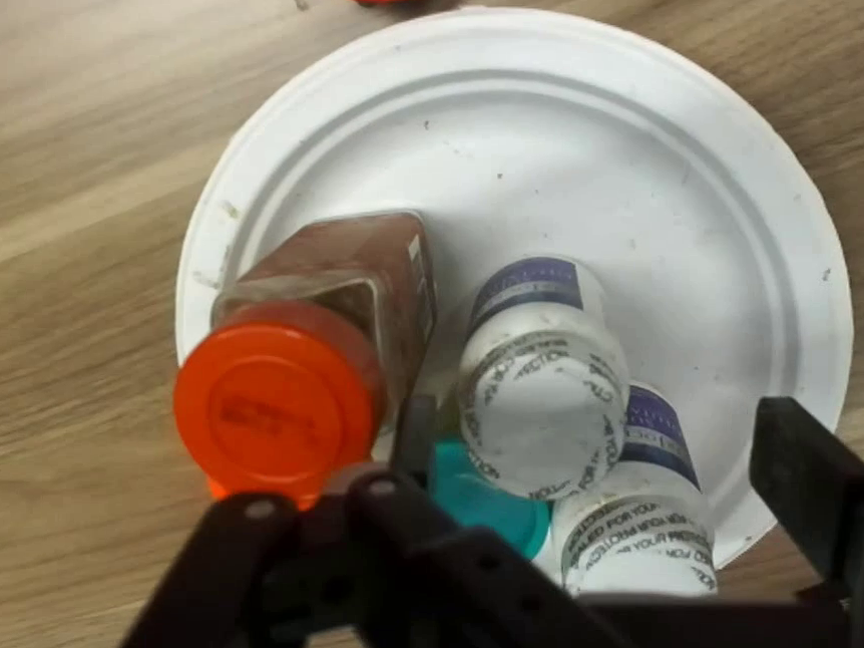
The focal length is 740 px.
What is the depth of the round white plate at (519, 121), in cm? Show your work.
Physical size ≈ 19.9 cm
Opposite edges: (238, 133), (849, 365)
Size in the image = √((849 − 238)² + (365 − 133)²) = 654 px
Depth = focal length × physical size / size in the image = 740 × 19.9 / 654 = 22.5 cm
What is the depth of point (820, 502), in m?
0.13
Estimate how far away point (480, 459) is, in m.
0.18
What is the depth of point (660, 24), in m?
0.22
